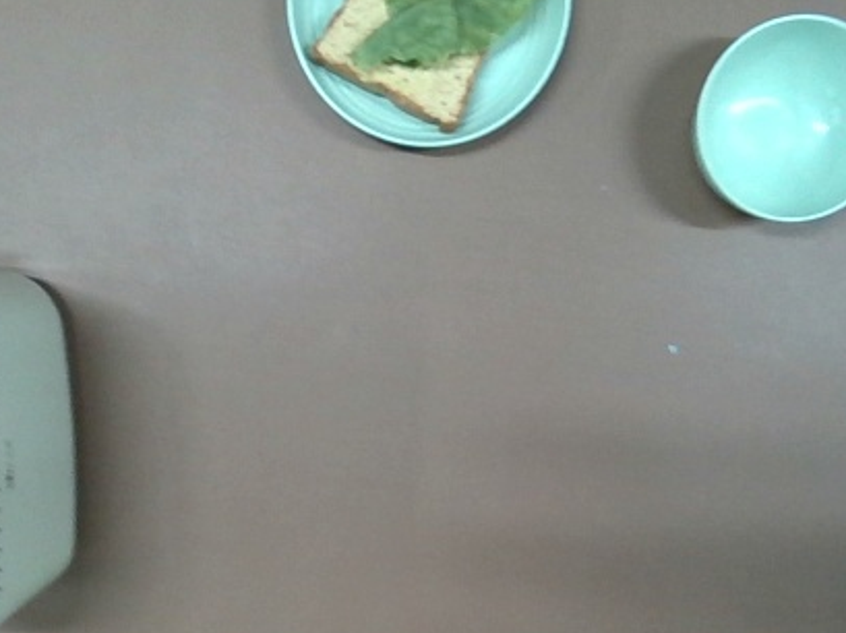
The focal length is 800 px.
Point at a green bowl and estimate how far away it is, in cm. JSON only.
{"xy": [799, 112], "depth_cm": 57.6}
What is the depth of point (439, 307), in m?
0.62
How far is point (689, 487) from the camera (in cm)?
63.5
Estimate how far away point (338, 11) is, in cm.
56.5
